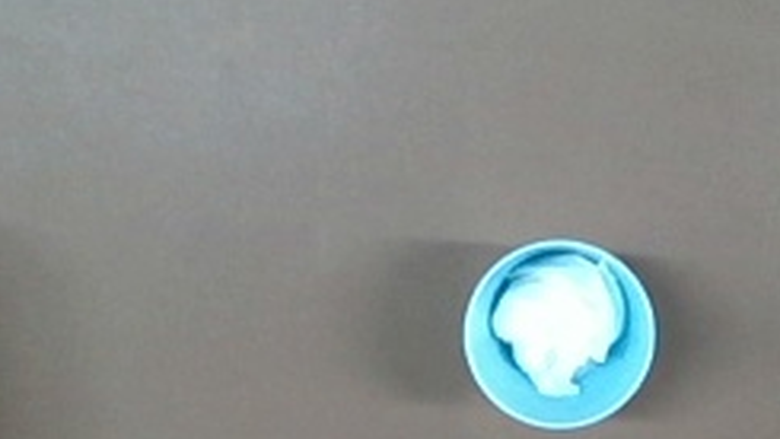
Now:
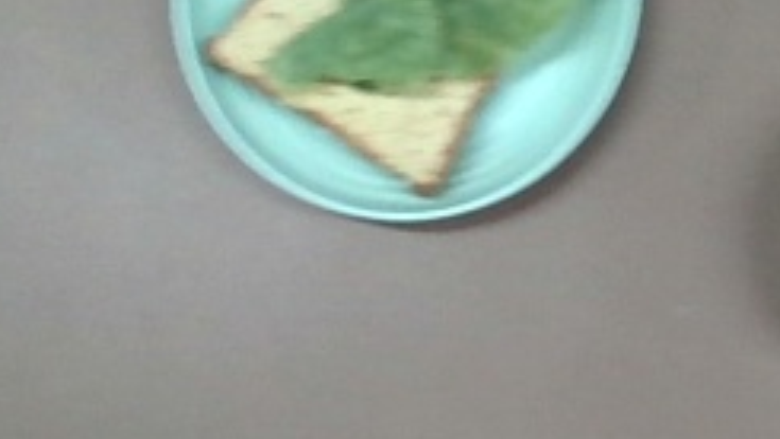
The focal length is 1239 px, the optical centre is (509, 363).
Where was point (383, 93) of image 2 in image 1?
out of view
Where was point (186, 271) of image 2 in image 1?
[256, 13]
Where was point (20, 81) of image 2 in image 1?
out of view
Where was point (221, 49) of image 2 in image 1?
out of view
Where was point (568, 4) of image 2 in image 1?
out of view
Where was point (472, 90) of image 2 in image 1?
out of view
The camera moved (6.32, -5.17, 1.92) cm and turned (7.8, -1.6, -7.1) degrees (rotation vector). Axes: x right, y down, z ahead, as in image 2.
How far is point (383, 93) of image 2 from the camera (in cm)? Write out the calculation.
Match in image 1: out of view, so can't triangulate
Depth by eye ≈ 51.9 cm
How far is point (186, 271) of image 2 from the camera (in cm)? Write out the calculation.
Match in image 1: (256, 13)
Lens distortion: small
Without the rotation = (256, 13) rotated by (-7.8, 1.6, 7.1) degrees = (332, 165)
Shift in x = 332 - 186 = 146 px
Pixels from centre = 332 - 509 = -177 px
Depth = (focal length * move right - pixels from centre * move ahead) / shift = (1239 * 6.32 - (-177) * 1.92) / 146 = (7830.48 - (-339.84)) / 146 = 8170.32 / 146 = 56.0 cm
